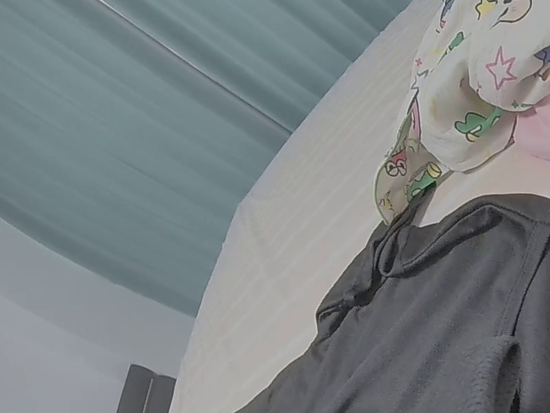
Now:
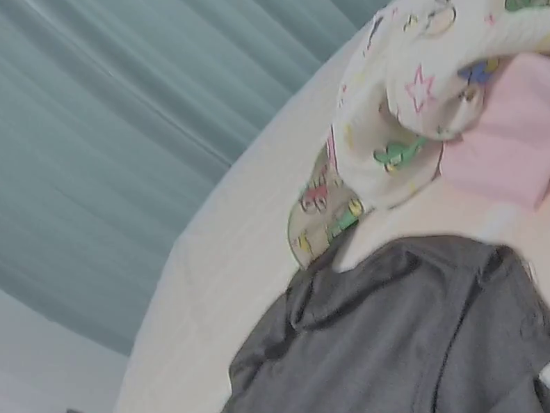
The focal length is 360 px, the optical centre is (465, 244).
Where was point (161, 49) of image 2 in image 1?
[217, 22]
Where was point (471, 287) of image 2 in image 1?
[547, 240]
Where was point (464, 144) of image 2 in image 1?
[537, 116]
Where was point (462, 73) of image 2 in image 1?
[538, 55]
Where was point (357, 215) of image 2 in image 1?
[435, 178]
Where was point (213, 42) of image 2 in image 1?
[268, 13]
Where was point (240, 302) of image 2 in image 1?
[317, 257]
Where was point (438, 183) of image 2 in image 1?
[512, 150]
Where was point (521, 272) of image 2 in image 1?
out of view
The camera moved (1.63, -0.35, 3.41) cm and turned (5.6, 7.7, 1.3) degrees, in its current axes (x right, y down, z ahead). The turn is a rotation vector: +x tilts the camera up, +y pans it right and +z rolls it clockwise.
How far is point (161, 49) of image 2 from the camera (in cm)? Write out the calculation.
Same point in image 1: (217, 22)
Lens distortion: too large to triangulate
Estimated depth ≈ 102.5 cm
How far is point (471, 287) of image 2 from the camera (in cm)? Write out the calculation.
Same point in image 1: (547, 240)
Lens distortion: small
Without the rotation = (547, 240) rotated by (-5.6, -7.7, -1.3) degrees = (498, 274)
Shift in x = 498 - 471 = 27 px
Pixels from centre = 498 - 465 = 33 px
Depth = (focal length × move right - pixels from centre × move ahead) / shift = (360 × 1.63 - 33 × 3.41) / 27 = (586.8 - 112.53) / 27 = 474.27 / 27 = 17.6 cm
